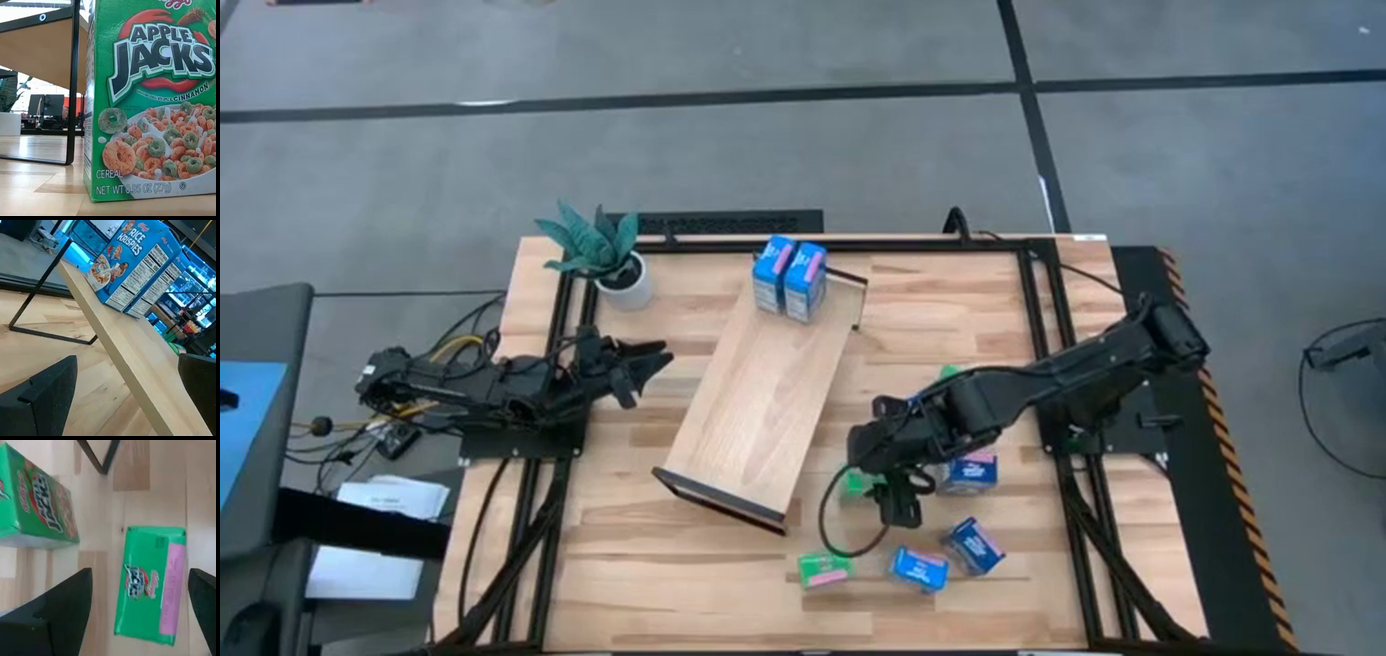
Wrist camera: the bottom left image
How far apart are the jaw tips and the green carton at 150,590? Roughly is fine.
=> 2cm
